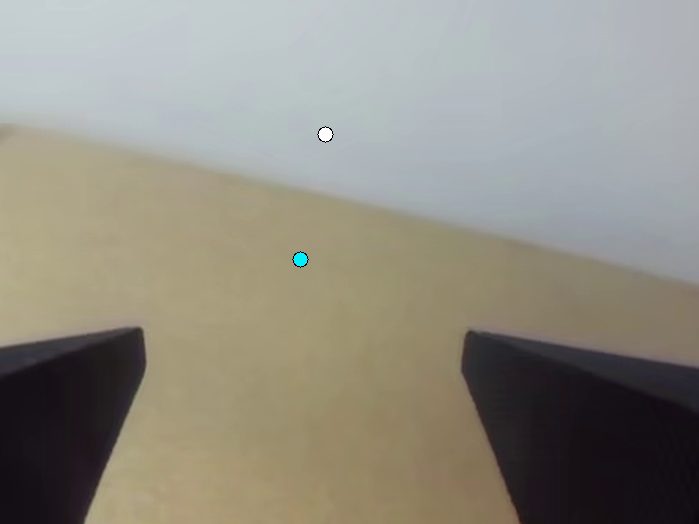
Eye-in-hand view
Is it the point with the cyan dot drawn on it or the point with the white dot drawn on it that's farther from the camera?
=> It's the point with the white dot drawn on it.
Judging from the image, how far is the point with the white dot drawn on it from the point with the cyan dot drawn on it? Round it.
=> It comes to 14in.
